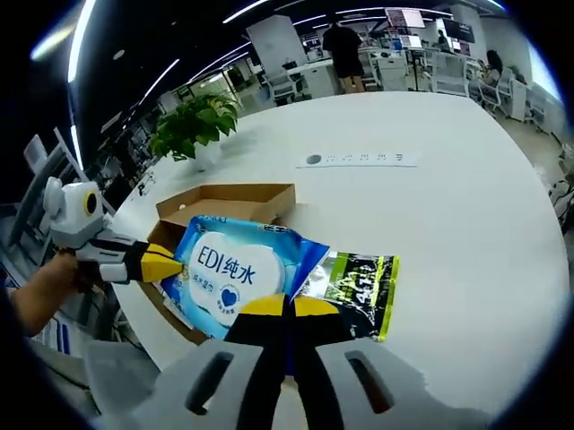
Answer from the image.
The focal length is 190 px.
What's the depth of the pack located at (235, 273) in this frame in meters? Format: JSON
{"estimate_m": 0.137}
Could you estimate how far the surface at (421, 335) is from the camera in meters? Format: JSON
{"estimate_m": 0.149}
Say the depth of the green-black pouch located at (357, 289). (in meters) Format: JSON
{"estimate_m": 0.225}
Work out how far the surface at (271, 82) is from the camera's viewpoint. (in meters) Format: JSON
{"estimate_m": 2.714}
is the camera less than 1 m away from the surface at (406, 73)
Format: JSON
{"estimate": false}
